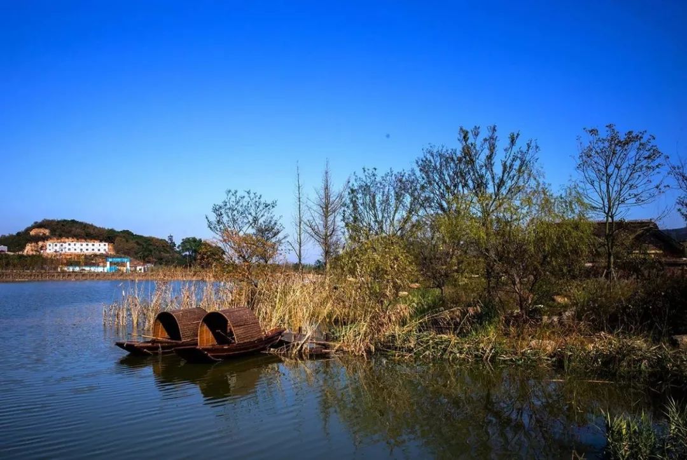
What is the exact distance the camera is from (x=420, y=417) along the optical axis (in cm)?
759

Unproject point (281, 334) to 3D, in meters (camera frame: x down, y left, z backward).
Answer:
(2.78, 1.65, -12.90)

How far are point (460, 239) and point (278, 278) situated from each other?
6528 mm

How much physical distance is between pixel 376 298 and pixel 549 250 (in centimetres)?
451

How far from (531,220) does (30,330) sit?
1618cm

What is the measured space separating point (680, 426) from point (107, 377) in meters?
10.0

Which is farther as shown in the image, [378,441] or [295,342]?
[295,342]

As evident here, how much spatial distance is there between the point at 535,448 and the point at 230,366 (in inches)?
286

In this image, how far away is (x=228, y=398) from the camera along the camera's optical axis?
343 inches

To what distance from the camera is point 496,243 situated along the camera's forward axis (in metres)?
12.1

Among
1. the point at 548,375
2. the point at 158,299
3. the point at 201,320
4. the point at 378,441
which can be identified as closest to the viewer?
the point at 378,441

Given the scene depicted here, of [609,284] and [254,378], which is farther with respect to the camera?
[609,284]

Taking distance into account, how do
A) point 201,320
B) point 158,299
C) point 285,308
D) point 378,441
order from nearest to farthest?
1. point 378,441
2. point 201,320
3. point 285,308
4. point 158,299

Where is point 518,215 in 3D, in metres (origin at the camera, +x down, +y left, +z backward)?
(-0.35, -4.29, -11.95)

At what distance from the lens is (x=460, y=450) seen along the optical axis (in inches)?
248

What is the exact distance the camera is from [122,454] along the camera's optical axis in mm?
5984

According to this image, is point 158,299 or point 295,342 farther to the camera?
point 158,299

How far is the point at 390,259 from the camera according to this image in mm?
13156

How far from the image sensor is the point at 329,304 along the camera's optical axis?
14.9 meters

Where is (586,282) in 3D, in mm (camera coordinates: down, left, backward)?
(1402, -6482, -12984)

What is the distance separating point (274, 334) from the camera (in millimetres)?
12703

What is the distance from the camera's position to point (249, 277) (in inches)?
658

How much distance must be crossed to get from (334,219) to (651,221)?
49.3ft
